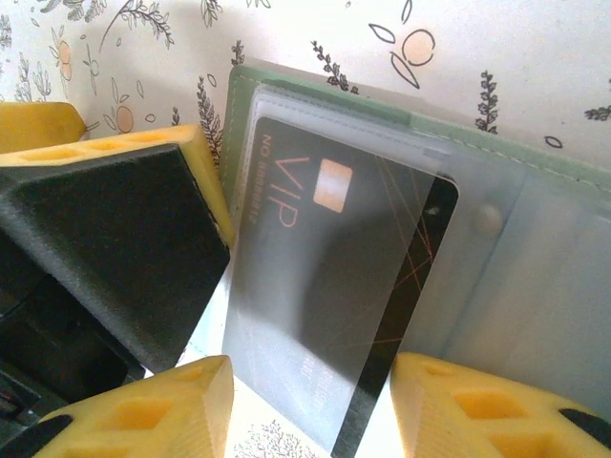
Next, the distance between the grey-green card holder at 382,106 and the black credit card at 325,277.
Approx. 4.4 centimetres

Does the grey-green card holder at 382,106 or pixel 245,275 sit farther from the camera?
Pixel 245,275

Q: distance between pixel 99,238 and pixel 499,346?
Approx. 8.6 centimetres

